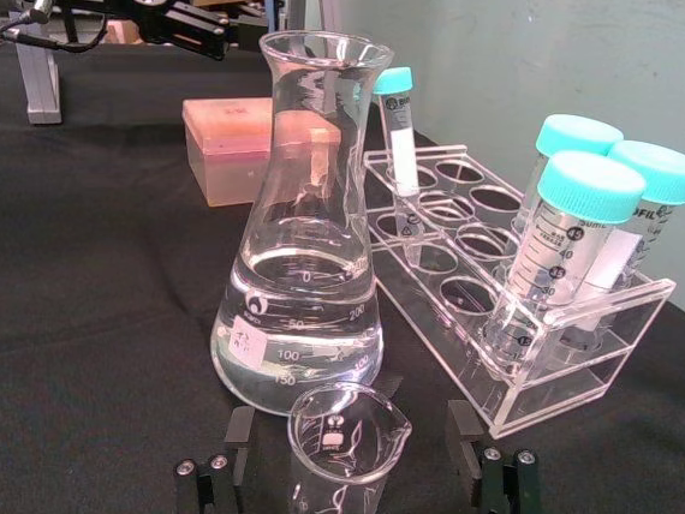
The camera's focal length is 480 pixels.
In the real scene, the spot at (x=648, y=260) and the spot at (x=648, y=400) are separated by 0.542 m, point to point.
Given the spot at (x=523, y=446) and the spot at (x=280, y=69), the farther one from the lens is the spot at (x=523, y=446).
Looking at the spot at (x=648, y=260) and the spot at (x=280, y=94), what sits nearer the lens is the spot at (x=280, y=94).
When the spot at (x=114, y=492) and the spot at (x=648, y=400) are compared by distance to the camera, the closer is the spot at (x=114, y=492).
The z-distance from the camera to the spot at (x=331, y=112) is 0.155 m.
